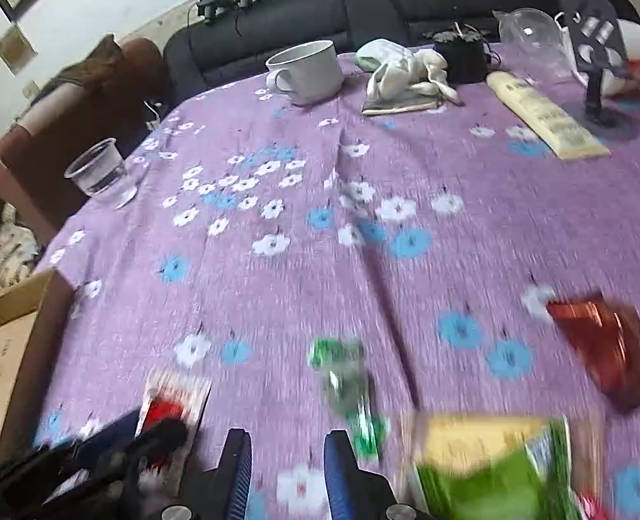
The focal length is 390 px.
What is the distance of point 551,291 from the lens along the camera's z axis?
0.18m

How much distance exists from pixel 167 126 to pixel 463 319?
1.805ft

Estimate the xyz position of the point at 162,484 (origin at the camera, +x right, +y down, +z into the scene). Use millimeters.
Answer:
(-83, 115, 167)

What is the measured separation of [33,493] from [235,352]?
0.14 m

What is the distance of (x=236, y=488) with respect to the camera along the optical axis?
0.08m

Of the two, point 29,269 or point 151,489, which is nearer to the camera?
point 151,489

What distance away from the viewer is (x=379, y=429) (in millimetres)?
160

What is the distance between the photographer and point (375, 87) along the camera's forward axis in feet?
1.22

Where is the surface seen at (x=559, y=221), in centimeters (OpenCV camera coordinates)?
(15.2, -3.2, 21.4)

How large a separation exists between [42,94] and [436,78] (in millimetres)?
1508

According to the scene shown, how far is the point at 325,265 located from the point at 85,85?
1505mm

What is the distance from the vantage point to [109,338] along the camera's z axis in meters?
0.26

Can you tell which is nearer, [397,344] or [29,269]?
[397,344]

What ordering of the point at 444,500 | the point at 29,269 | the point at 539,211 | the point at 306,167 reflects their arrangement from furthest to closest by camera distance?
1. the point at 29,269
2. the point at 306,167
3. the point at 539,211
4. the point at 444,500

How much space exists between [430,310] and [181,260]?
7.87 inches

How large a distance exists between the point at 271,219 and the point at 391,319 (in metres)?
0.14

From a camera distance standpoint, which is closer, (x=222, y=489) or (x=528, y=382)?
(x=222, y=489)

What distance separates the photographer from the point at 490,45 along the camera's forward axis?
0.41m

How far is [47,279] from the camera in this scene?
314 millimetres

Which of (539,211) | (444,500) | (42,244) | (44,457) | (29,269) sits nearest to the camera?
(444,500)

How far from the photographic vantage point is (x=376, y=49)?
405 millimetres

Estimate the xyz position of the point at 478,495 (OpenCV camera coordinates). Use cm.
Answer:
(5.6, 7.5, 10.5)

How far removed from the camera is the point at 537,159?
26.1 centimetres
